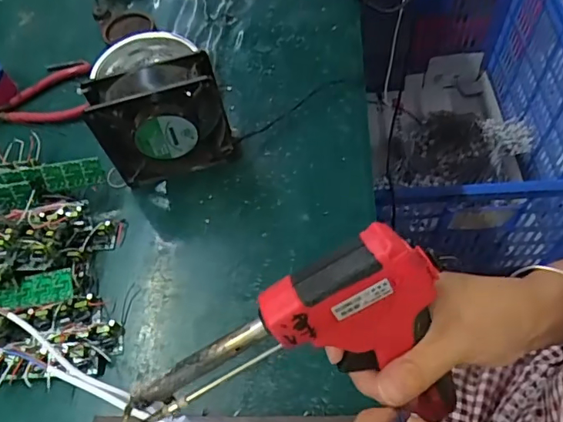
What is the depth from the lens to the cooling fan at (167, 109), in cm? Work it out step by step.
Opposite edges: (91, 132), (220, 93)
True size across the line of sight ≈ 13.1 cm
Size in pixels = sqrt((220 - 91)^2 + (132 - 93)^2) = 135 px
Focal length ≈ 500 px
Depth = focal length * true size / size in pixels = 500 * 13.1 / 135 = 48.5 cm
